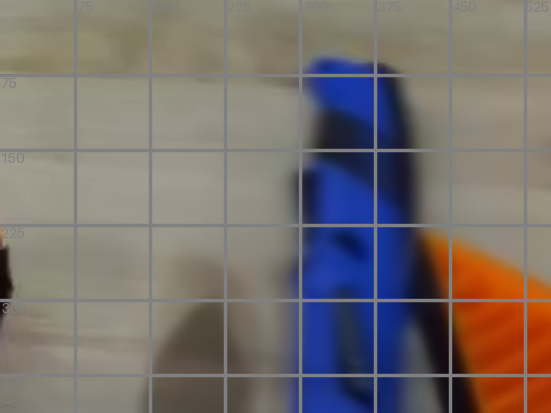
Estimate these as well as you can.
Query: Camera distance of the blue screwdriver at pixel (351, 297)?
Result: 36.6 cm
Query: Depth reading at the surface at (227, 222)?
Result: 41.5 cm
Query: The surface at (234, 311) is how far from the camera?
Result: 40.6 cm
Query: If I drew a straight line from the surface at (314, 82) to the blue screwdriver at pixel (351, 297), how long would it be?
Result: 10.5 cm
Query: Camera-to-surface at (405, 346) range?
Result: 37.5 cm
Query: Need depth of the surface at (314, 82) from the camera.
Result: 40.3 cm
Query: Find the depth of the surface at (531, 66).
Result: 43.4 cm
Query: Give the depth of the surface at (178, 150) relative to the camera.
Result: 42.3 cm
